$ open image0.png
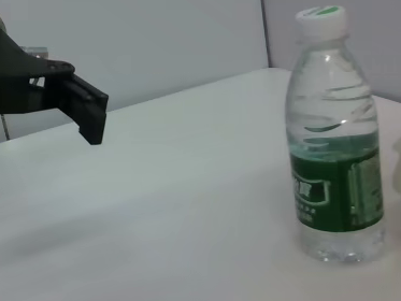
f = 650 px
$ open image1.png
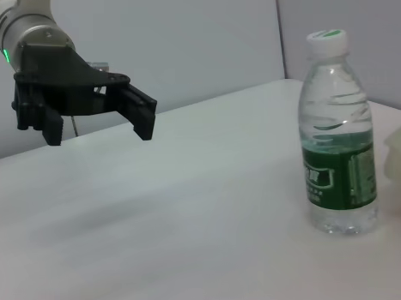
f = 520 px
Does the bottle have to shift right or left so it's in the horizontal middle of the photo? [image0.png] left
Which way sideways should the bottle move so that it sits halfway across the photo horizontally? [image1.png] left
